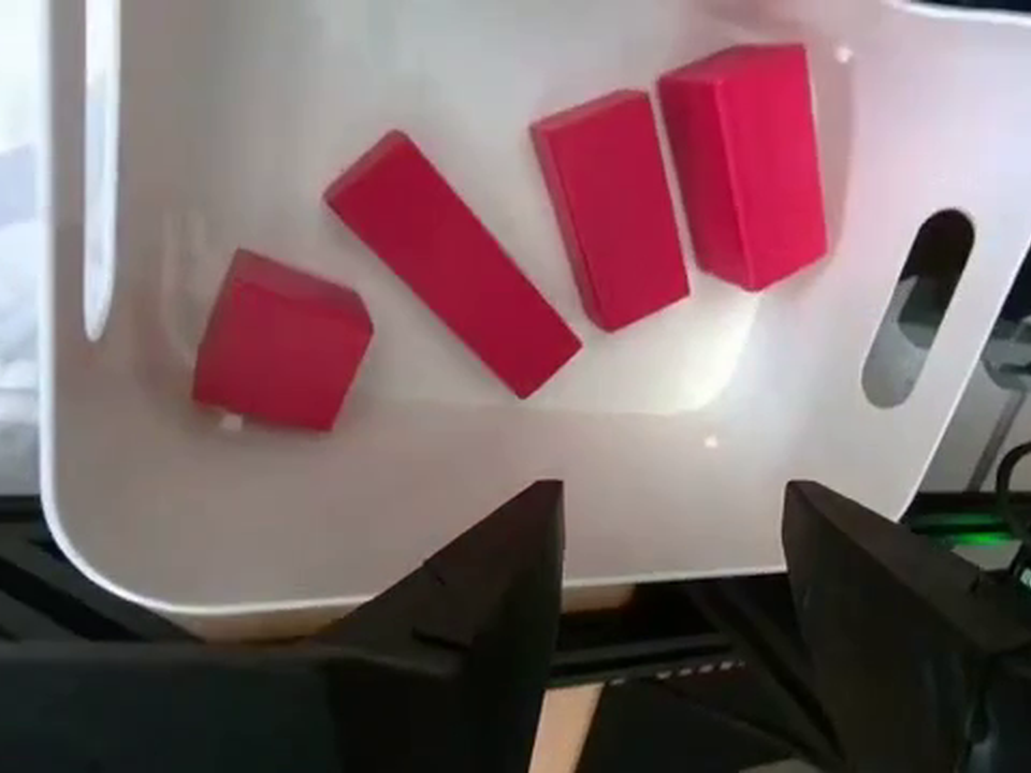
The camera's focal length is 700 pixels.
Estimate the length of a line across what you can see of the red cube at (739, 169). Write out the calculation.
Physical span ≈ 3.7 cm
Edge pixels: (679, 181), (816, 154)
Span in pixels = √((816 - 679)² + (181 - 154)²) = 140 px
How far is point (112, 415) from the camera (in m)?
0.118
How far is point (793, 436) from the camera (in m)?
0.226
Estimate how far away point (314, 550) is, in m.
0.138
